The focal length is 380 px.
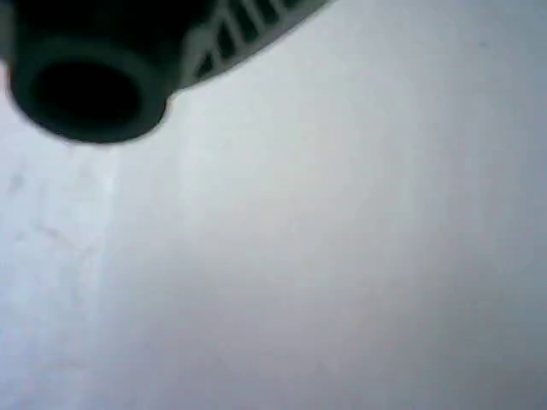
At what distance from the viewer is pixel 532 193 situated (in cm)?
20.9

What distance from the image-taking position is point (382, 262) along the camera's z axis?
214mm

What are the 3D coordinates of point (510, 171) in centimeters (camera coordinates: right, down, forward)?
(12.1, -1.8, 20.6)

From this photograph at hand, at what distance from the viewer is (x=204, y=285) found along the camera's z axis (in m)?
0.216

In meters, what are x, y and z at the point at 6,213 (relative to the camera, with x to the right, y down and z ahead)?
(-0.149, 0.004, 0.207)

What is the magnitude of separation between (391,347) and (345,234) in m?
0.073

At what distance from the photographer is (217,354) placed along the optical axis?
22.3 cm

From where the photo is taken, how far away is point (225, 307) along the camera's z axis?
0.218 metres

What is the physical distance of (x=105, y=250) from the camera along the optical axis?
212 millimetres

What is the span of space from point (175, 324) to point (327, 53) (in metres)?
0.169

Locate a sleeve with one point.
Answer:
[82,90]

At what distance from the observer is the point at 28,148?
7.93 inches

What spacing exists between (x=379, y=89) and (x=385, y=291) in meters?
0.110

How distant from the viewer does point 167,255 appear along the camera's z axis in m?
0.213

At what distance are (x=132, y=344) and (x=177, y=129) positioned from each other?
12.5cm
